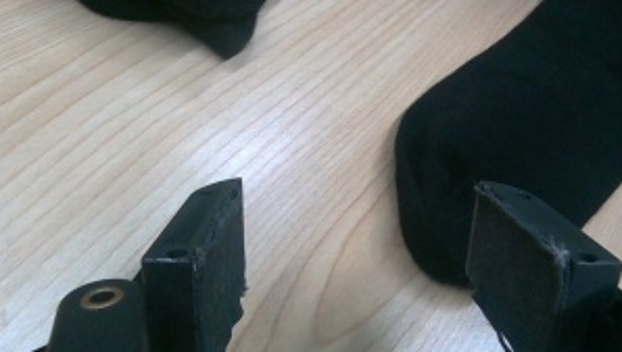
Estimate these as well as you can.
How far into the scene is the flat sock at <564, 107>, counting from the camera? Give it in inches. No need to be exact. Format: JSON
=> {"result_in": 7}
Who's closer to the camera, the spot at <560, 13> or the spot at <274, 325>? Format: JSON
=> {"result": "spot at <274, 325>"}
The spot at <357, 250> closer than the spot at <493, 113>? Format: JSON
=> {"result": true}
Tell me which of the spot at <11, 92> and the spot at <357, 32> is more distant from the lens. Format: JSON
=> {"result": "spot at <357, 32>"}
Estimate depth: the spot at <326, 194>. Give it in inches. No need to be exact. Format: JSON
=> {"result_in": 6}
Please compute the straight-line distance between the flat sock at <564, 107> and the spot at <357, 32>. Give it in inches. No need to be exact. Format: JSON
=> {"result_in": 4}
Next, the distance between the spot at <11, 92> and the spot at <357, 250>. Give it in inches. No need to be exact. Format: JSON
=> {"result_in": 5}
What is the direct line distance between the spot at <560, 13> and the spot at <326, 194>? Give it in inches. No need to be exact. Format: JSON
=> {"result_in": 7}
